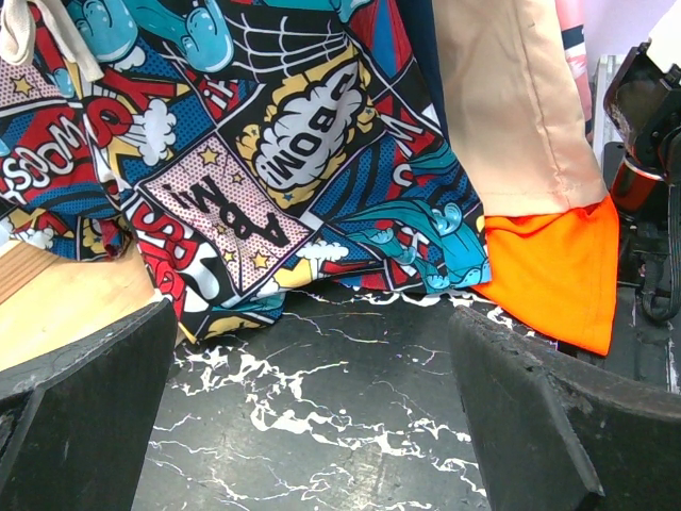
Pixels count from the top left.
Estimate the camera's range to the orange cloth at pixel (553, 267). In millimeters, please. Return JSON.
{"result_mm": 415}

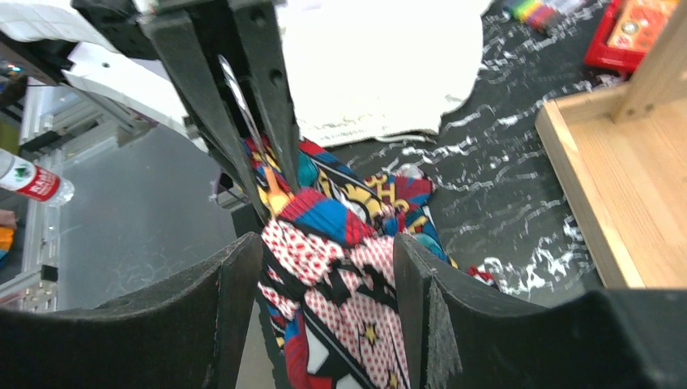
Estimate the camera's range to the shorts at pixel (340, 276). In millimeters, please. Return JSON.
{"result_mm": 160}

